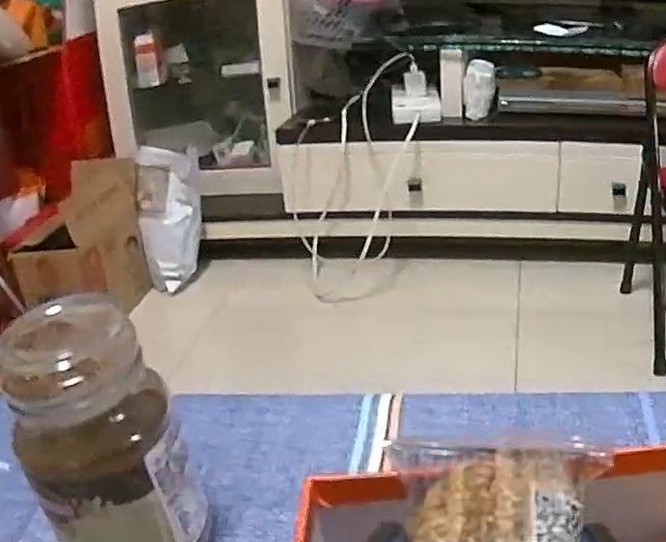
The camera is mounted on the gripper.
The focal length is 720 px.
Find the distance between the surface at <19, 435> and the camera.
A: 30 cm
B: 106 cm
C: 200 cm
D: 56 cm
A

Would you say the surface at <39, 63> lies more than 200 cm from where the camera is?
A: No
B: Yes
A

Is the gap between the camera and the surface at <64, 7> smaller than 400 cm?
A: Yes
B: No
A

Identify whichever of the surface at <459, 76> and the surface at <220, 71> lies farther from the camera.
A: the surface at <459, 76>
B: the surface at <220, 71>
B

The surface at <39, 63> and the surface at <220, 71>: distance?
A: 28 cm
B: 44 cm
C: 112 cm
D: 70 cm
B

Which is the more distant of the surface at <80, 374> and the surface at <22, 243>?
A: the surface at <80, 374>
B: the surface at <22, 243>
B

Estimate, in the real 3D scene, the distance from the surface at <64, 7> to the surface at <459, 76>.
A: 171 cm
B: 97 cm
B

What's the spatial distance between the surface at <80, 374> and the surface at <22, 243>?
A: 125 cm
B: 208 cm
A

